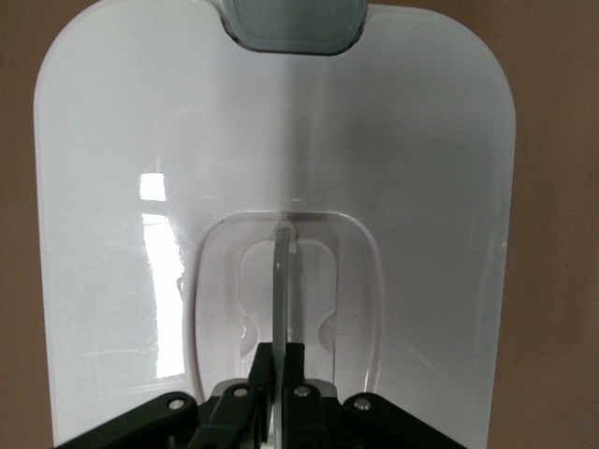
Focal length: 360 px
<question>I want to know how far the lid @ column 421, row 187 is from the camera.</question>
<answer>~18.6 centimetres</answer>
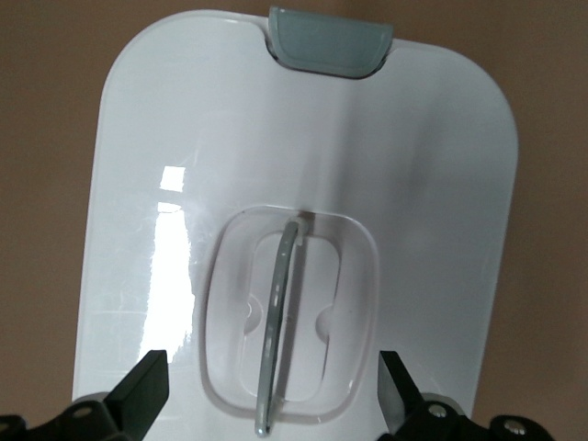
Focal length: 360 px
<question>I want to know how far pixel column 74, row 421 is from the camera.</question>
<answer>~10.0 centimetres</answer>
